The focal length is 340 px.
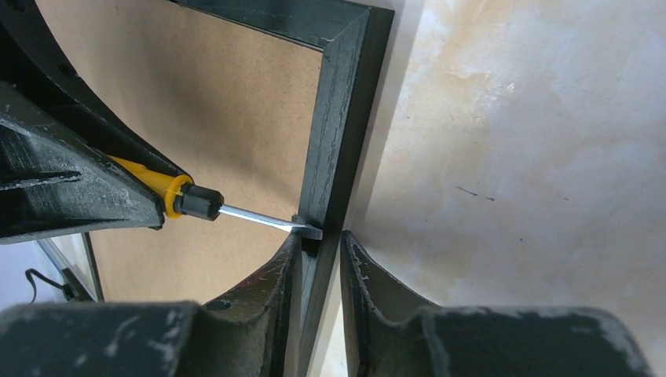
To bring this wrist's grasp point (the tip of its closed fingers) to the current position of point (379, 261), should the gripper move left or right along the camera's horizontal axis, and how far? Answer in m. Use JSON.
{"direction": "right", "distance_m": 0.024}

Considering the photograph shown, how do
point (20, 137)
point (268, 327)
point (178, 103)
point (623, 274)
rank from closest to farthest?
point (268, 327), point (623, 274), point (20, 137), point (178, 103)

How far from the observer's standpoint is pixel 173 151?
0.22 metres

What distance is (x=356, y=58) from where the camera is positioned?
10.8cm

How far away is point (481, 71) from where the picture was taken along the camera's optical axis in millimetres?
98

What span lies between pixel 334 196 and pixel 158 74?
5.67 inches

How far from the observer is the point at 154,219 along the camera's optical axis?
135mm

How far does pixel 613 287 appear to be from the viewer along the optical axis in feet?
0.31

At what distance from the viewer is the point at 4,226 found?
0.459 feet

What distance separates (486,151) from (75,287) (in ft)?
2.30

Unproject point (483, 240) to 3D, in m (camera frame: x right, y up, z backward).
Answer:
(0.050, -0.017, -0.113)

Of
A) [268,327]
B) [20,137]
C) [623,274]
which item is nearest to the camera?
[268,327]

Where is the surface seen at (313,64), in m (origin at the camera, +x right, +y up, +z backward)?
(-0.007, 0.047, -0.126)

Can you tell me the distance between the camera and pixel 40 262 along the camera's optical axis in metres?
0.75

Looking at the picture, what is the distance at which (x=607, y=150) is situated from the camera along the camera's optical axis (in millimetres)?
86

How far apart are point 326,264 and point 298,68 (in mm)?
83

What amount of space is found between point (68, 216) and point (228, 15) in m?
0.11

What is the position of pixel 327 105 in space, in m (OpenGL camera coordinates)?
(-0.002, 0.030, -0.120)

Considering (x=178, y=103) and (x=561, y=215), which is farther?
(x=178, y=103)

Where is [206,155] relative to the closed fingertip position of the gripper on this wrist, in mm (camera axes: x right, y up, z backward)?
(-67, 40, -42)

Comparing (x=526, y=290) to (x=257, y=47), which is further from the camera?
(x=257, y=47)

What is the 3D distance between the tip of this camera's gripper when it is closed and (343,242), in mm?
17

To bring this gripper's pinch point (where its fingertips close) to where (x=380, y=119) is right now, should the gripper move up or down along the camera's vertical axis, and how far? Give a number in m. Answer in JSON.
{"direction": "up", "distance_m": 0.046}

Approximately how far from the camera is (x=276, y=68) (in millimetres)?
138

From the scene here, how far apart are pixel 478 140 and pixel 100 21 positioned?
26.6 centimetres

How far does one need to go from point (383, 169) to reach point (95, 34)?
249 mm
